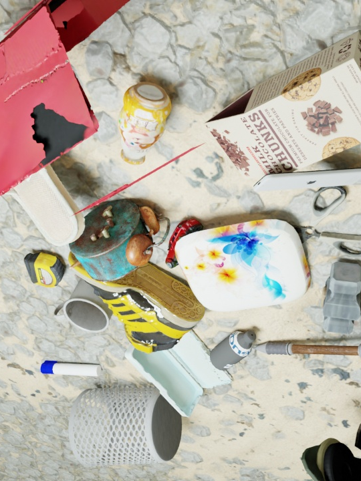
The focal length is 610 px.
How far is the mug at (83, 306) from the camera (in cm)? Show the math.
Opposite edges: (69, 297), (107, 328)
True size parallel to the image plane ≈ 8.6 cm
Size in pixels = √((107 - 69)² + (328 - 297)²) = 49 px
Distance from the camera = focal length × true size / size in pixels = 610 × 8.6 / 49 = 107.1 cm
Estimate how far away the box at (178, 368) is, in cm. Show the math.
Opposite edges: (130, 346), (187, 417)
True size parallel to the image plane ≈ 16.7 cm
Size in pixels = √((187 - 130)² + (417 - 346)²) = 91 px
Distance from the camera = focal length × true size / size in pixels = 610 × 16.7 / 91 = 111.9 cm
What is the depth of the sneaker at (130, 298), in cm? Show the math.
Opposite edges: (70, 252), (149, 353)
True size parallel to the image plane ≈ 21.2 cm
Size in pixels = √((149 - 70)² + (353 - 252)²) = 128 px
Distance from the camera = focal length × true size / size in pixels = 610 × 21.2 / 128 = 101.0 cm
